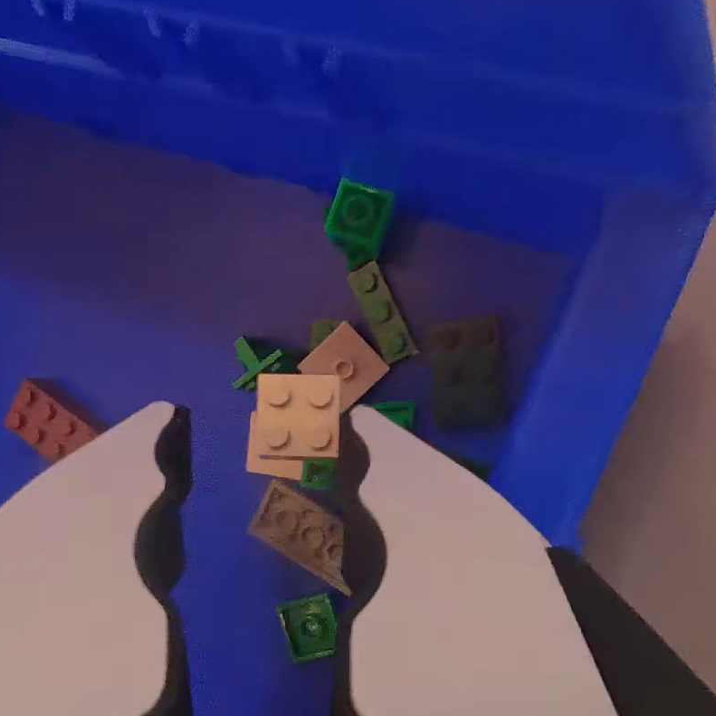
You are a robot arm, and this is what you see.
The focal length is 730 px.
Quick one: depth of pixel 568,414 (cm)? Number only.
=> 12.2
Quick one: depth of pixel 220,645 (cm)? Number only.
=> 19.2
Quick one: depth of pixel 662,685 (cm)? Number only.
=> 7.5
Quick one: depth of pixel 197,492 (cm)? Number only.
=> 19.6
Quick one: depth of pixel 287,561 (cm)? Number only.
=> 18.8
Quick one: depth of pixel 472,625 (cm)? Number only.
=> 8.0
